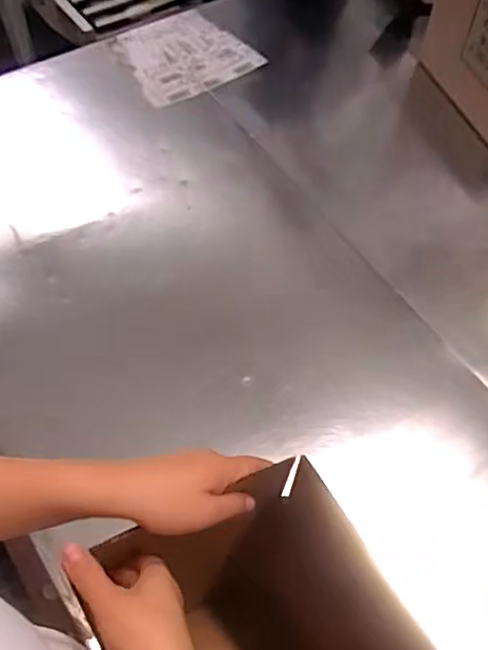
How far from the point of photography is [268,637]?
2.317 feet

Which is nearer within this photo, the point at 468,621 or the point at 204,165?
the point at 468,621

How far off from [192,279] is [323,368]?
0.299 m

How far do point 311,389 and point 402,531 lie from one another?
0.880 feet

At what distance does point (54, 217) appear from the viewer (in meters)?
1.197

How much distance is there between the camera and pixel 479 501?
3.015 feet

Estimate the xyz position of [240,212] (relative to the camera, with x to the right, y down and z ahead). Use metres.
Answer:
(-0.006, -0.212, 1.221)

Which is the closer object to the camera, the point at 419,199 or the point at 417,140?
the point at 419,199

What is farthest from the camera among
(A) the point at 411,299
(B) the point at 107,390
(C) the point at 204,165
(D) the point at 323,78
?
(D) the point at 323,78

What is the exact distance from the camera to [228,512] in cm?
46.0

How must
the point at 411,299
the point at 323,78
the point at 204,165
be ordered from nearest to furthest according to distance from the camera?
1. the point at 411,299
2. the point at 204,165
3. the point at 323,78

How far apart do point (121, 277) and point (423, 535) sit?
0.692 metres

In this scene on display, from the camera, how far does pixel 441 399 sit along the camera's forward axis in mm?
962

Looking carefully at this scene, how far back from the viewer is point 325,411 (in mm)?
985

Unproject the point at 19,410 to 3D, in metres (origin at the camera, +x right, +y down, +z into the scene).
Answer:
(-0.362, 0.140, 0.986)

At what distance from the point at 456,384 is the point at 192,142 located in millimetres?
726

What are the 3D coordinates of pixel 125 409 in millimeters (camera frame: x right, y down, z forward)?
(-194, 140, 996)

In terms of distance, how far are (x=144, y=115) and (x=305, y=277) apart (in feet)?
1.687

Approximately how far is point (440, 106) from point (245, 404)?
81.8 cm

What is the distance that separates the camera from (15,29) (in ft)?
6.951

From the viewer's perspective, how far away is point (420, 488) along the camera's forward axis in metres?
0.939

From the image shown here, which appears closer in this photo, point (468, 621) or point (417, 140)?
point (468, 621)

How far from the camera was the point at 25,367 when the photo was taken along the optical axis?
3.348ft
